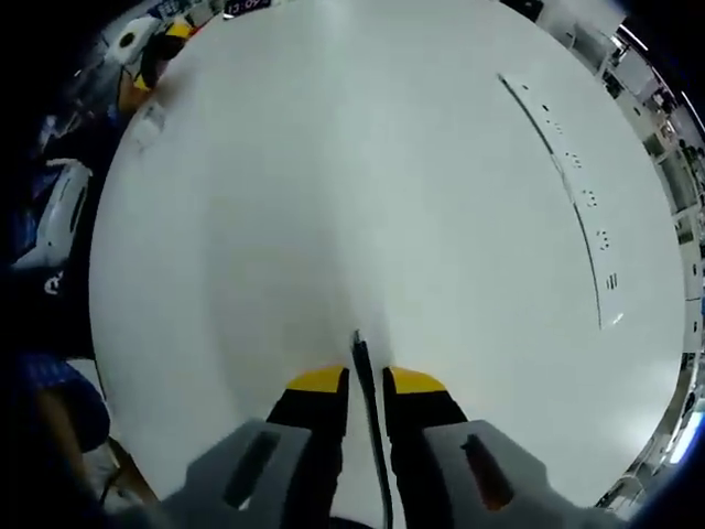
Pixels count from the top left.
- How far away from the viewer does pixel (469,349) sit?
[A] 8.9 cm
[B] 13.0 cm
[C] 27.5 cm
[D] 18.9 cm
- [B]
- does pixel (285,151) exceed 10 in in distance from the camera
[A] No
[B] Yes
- [A]
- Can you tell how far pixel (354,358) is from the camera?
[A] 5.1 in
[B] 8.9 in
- [A]
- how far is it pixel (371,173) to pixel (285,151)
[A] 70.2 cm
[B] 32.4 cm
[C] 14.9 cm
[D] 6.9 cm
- [D]
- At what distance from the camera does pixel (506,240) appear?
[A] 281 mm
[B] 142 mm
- [B]
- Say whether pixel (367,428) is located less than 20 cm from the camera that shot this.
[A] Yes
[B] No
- [A]
